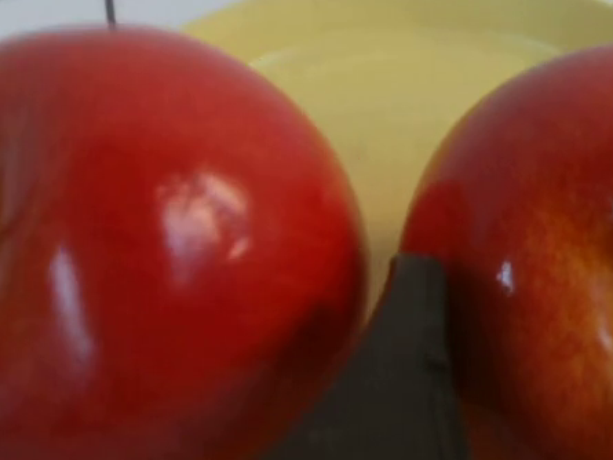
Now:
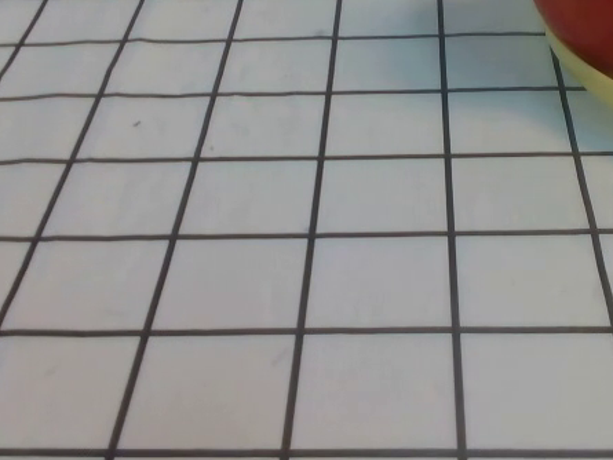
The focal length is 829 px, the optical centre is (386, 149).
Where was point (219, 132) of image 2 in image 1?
out of view
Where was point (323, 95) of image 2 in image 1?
out of view
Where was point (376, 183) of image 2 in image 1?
out of view
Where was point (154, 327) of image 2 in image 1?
out of view
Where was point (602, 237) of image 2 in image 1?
out of view
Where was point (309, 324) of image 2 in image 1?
out of view
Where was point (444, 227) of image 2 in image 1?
out of view
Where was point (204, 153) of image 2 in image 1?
out of view
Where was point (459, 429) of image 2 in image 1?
out of view
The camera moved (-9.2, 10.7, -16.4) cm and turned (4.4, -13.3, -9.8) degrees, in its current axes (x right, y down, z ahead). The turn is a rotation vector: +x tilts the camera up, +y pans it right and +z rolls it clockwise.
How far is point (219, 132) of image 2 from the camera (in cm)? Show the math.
Same point in image 1: out of view, so can't triangulate
Depth by eye ≈ 33.6 cm
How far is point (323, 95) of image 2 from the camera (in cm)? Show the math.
Same point in image 1: out of view, so can't triangulate
Depth by eye ≈ 34.9 cm
